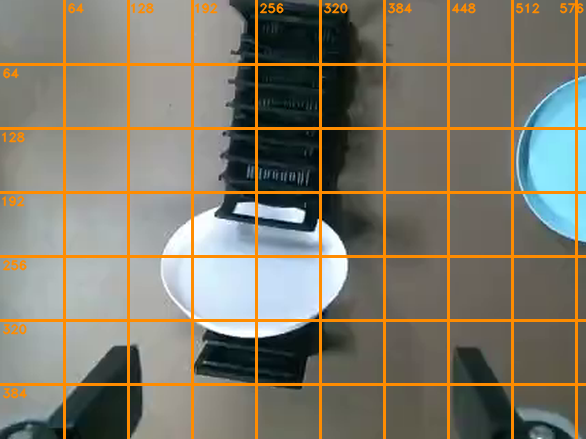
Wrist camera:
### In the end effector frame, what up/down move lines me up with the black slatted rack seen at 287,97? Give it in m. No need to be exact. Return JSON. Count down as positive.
{"down_m": -0.08}

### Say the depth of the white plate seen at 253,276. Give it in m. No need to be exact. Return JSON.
{"estimate_m": 0.54}

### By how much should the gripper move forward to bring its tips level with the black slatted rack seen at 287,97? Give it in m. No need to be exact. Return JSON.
{"estimate_m": 0.42}

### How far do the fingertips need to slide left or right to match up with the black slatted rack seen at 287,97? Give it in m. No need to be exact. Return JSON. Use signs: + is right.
{"right_m": -0.04}

